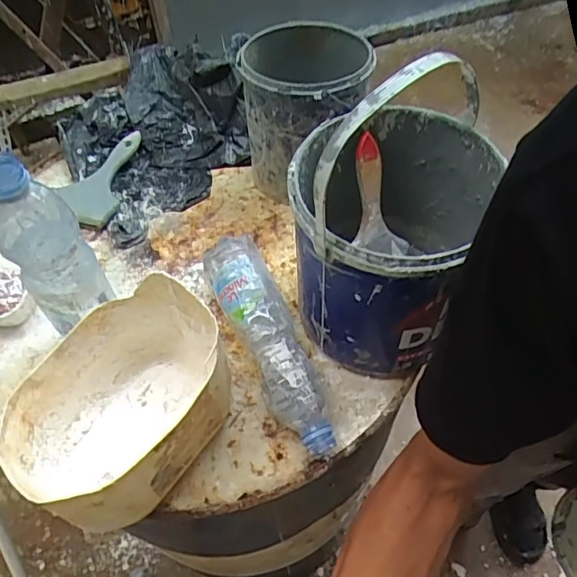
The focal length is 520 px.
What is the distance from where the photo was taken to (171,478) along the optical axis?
0.43m

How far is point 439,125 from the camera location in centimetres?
47.1

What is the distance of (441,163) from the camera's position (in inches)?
19.64

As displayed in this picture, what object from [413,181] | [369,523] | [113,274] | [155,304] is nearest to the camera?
[369,523]

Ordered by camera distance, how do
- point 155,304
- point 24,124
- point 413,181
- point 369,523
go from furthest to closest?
point 24,124, point 413,181, point 155,304, point 369,523

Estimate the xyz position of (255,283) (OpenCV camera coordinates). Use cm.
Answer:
(-3.3, -0.5, 51.9)

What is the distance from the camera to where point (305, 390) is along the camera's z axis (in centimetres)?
47.2

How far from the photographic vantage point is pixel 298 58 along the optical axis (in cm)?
60.6

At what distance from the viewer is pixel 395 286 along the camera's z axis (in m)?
0.40

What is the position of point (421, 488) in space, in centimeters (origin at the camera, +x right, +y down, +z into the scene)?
(10.2, 15.4, 39.8)

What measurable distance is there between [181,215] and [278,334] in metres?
0.25

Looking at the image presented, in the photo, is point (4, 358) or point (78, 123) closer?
point (4, 358)

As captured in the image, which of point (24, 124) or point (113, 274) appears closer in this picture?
point (113, 274)

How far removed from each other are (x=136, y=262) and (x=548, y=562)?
1196 millimetres

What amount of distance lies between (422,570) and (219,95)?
0.66 meters

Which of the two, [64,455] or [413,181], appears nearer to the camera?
[64,455]

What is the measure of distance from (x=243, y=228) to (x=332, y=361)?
208 millimetres

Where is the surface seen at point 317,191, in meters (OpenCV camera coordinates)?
(0.020, -0.066, 0.351)

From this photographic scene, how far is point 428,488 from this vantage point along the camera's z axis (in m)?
0.40

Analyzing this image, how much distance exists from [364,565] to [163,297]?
27.6 cm

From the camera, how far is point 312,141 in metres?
0.46

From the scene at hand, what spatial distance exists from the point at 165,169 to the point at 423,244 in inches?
14.76

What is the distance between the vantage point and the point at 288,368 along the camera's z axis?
18.73 inches
